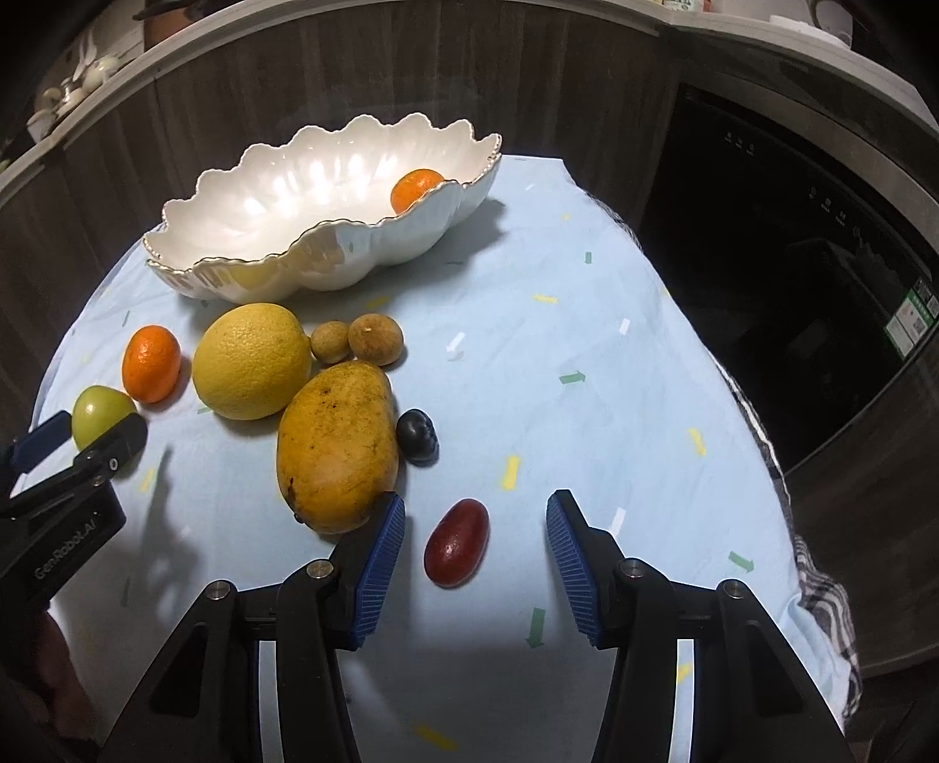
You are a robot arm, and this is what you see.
Q1. How far does the camera sit from the white scalloped bowl? Reply in plain English.
A1. Close to 175 millimetres.

Q2. Before I do anything, I need to know how wide the dark red date is. Reply in plain English.
A2. Just about 20 millimetres.

Q3. Which has the larger depth value, the dark berry or the blue cloth? Reply in plain English.
A3. That's the blue cloth.

